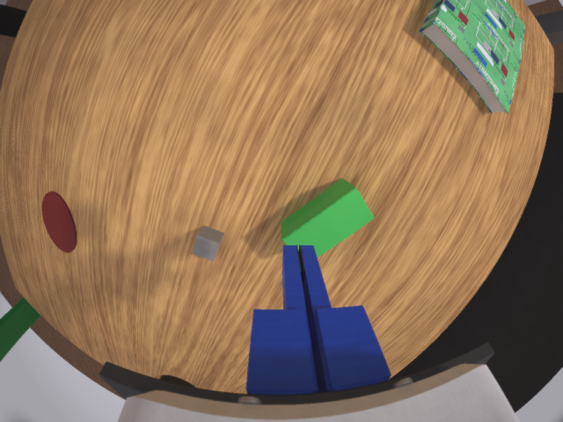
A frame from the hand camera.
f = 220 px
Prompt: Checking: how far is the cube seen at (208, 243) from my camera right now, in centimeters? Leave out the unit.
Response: 20.1

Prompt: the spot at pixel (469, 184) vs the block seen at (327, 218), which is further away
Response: spot at pixel (469, 184)

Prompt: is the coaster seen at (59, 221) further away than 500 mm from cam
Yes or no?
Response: No

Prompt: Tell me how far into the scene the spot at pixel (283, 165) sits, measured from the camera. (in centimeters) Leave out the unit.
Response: 20.0

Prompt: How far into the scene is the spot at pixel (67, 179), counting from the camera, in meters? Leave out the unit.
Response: 0.198

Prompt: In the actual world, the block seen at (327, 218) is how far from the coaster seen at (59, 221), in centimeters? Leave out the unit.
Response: 38.1

